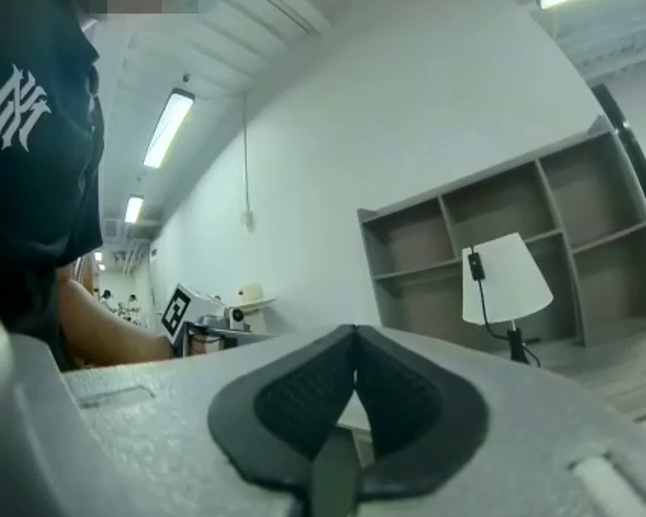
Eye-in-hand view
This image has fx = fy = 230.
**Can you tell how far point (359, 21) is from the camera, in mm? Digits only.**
923

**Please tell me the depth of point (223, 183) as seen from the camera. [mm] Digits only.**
1977

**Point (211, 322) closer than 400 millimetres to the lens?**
Yes

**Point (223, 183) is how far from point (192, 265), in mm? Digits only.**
1075

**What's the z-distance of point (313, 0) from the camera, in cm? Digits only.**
95.7

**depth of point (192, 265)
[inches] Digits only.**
98.5

